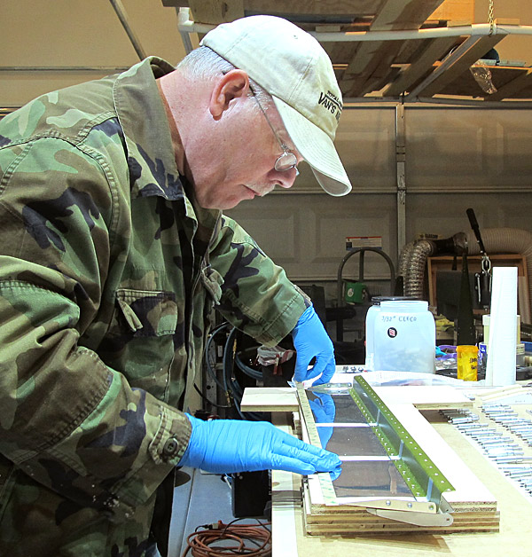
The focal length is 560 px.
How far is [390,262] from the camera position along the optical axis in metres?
4.69

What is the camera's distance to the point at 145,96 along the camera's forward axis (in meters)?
1.09

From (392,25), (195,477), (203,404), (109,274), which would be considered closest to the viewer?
(109,274)

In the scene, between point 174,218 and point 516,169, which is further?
point 516,169

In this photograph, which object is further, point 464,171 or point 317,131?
point 464,171

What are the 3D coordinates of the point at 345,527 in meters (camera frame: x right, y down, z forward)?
(0.13, 0.39, 0.89)

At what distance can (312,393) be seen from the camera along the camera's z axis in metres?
1.61

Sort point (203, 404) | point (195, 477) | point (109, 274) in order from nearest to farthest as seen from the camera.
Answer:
point (109, 274) → point (195, 477) → point (203, 404)

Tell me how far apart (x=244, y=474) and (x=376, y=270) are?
2.99m

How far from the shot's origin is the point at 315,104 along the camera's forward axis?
3.71 ft

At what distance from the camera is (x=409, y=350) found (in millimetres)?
1912

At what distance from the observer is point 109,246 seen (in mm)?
932

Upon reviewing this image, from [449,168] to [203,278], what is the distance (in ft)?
14.7

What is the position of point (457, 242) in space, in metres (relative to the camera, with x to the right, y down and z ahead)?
(1.62, -0.31, 4.74)

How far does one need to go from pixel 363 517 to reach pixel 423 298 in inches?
165

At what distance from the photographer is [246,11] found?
2.83 m

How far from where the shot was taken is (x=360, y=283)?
4496 millimetres

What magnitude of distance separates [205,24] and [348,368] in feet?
6.29

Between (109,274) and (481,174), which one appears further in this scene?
(481,174)

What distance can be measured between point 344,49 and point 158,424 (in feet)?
10.1

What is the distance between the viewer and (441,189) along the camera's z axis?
5.13 metres

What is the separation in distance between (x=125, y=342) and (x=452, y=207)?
15.4 ft

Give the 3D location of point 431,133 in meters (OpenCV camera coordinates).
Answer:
(1.54, -1.35, 5.21)
